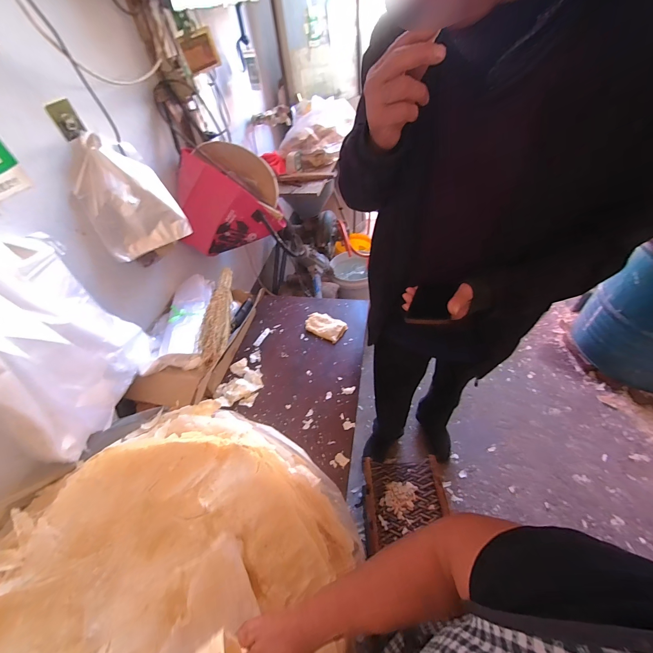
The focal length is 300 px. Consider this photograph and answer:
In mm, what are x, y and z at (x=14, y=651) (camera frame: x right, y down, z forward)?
(-458, 477, 444)

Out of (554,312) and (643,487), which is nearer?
(643,487)

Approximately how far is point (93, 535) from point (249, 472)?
0.30 m

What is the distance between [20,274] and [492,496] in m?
1.61

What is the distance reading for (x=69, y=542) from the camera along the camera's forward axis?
511 millimetres

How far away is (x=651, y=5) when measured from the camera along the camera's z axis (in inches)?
14.31

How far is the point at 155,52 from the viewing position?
0.84 m

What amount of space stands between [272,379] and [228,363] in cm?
14.0

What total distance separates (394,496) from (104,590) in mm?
792

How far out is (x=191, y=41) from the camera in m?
0.86

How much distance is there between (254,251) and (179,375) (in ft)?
2.95

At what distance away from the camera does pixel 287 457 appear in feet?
2.08

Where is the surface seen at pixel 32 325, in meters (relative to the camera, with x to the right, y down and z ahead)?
(-0.485, -0.001, 0.499)

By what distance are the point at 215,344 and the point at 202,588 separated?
475 mm

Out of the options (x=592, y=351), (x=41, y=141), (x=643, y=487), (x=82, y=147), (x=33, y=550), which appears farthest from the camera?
(x=592, y=351)

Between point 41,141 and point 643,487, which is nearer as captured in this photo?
point 41,141

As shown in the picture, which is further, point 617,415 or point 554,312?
point 554,312

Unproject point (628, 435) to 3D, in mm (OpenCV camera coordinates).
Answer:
(1322, 478, 1326)

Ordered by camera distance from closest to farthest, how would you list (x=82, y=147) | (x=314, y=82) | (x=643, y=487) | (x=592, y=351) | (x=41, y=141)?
(x=41, y=141)
(x=82, y=147)
(x=643, y=487)
(x=592, y=351)
(x=314, y=82)

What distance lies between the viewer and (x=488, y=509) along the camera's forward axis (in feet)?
3.99

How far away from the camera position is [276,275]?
1.73m

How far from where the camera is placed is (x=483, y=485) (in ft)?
4.16

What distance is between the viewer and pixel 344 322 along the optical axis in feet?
3.02
